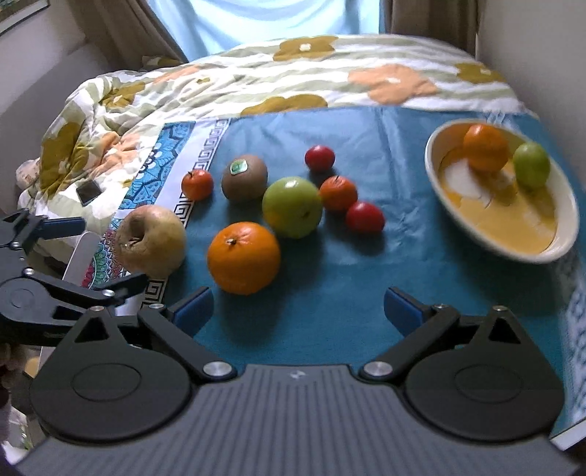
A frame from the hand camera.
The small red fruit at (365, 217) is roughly 0.04 m across.
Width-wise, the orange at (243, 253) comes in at 0.06 m.
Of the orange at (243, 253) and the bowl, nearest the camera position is the orange.
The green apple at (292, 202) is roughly 0.05 m across.
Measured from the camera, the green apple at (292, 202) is 0.23 m away.
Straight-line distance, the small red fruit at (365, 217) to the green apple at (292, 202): 0.07 m.
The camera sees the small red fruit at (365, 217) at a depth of 0.23 m.
